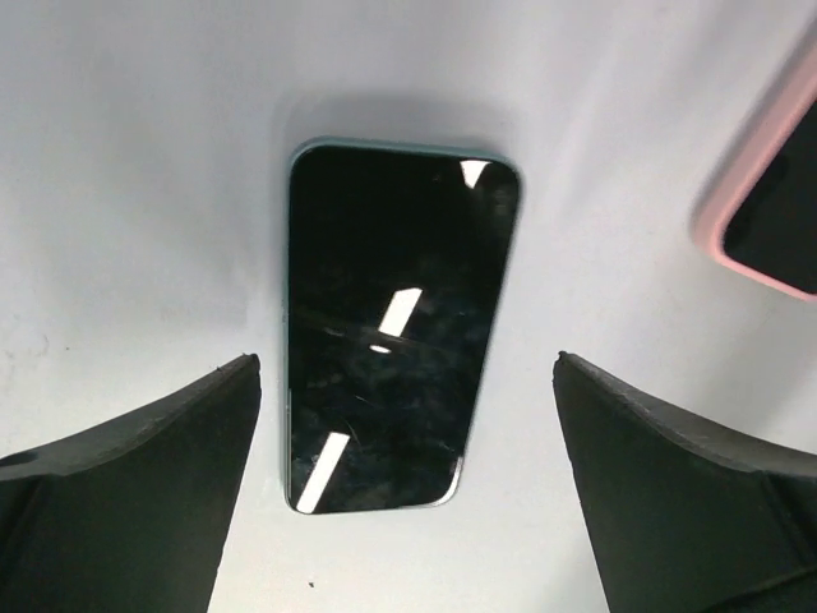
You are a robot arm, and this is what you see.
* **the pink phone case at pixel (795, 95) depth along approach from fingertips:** 70 mm.
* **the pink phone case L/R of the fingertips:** Right.
